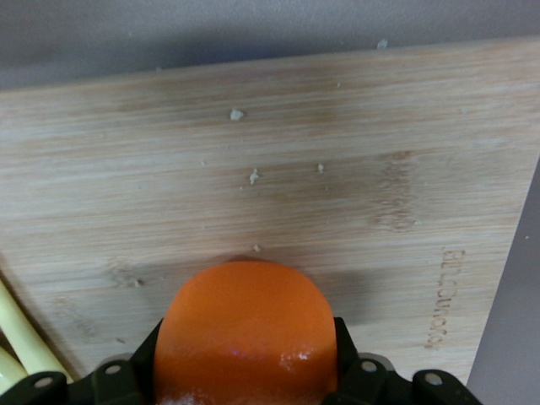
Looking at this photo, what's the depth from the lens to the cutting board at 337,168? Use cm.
12.7 cm
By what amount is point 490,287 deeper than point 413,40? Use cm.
4.2 cm
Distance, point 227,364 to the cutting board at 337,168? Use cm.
8.0 cm
